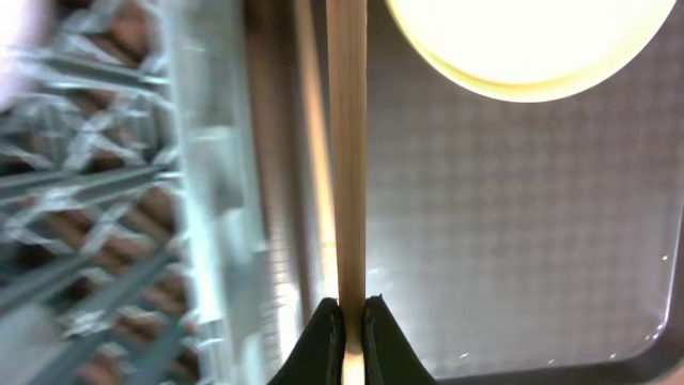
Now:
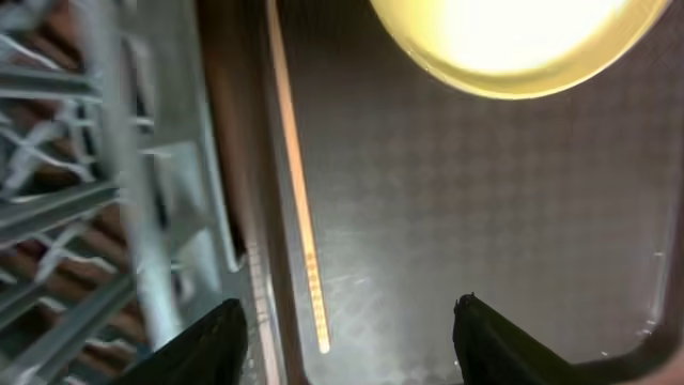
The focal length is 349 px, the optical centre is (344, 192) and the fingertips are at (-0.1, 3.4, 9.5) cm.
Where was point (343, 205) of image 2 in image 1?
[363, 198]
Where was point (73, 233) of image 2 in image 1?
[123, 210]
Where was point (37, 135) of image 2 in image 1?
[100, 122]
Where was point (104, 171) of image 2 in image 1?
[155, 156]
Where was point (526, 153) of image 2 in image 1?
[535, 154]
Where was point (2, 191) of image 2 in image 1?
[60, 172]
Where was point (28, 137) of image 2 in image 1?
[89, 124]
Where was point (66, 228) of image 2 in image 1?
[116, 205]
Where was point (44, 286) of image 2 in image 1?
[95, 256]
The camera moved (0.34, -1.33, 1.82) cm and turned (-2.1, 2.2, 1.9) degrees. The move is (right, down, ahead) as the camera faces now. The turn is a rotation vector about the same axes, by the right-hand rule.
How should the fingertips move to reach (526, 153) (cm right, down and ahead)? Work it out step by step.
In image 1: (535, 154)
Lens distortion: small
With the camera's turn undone = (535, 154) rotated by (2.1, -2.2, -1.9) degrees = (517, 136)
Parallax in y = 136 - 153 = -17 px
Pixels from centre = 136 - 192 = -56 px
Depth = (focal length · move down - pixels from centre · move ahead) / parallax = (349 · (-1.33) - (-56) · 1.82) / (-17) = (-464.17 - (-101.92)) / (-17) = -362.25 / (-17) = 21.3 cm
Right of the camera = (x - centre x) · depth / focal length = (526 - 344) · 21.3 / 349 = 11.1 cm
Down from the camera = (y - centre y) · depth / focal length = (153 - 192) · 21.3 / 349 = -2.4 cm
Offset = (right, down, depth) - fingertips = (11.1, -2.4, 21.3) - (-0.1, 3.4, 9.5) = (11.2, -5.8, 11.8) cm
If I closed now, would that point be between the fingertips? no
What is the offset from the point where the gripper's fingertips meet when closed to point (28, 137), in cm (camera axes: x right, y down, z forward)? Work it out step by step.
In image 1: (89, 124)
Lens distortion: small
With the camera's turn undone = (89, 124) rotated by (2.1, -2.2, -1.9) degrees = (63, 117)
Parallax in x = 63 - 28 = 35 px
Pixels from centre = 63 - 344 = -281 px
Depth = (focal length · move right - pixels from centre · move ahead) / parallax = (349 · 0.34 - (-281) · 1.82) / 35 = (118.66 - (-511.42)) / 35 = 630.08 / 35 = 18.0 cm
Right of the camera ≈ -16.6 cm
Down from the camera ≈ -2.9 cm
Offset = (right, down, depth) - fingertips = (-16.6, -2.9, 18.0) - (-0.1, 3.4, 9.5) = (-16.5, -6.3, 8.5) cm
If I closed now, would that point be between the fingertips? no
